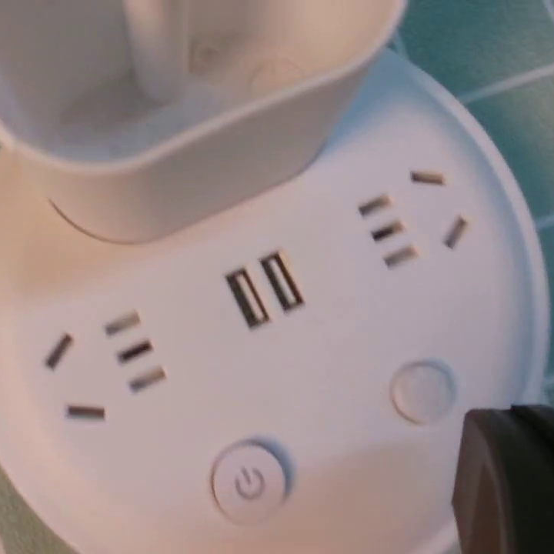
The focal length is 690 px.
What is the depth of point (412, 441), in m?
0.152
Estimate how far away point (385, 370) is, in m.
0.153
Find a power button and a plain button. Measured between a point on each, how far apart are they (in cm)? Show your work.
Power button: pixel (249, 482), depth ≈ 14.6 cm
Plain button: pixel (425, 393), depth ≈ 15.3 cm
Gap in the image plane ≈ 4.2 cm
Depth gap = 15.3 − 14.6 = 0.7 cm
Distance = √(gap in the image plane² + depth gap²) = √(4.2² + 0.7²) = 4.3 cm
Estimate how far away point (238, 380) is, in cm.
15.0
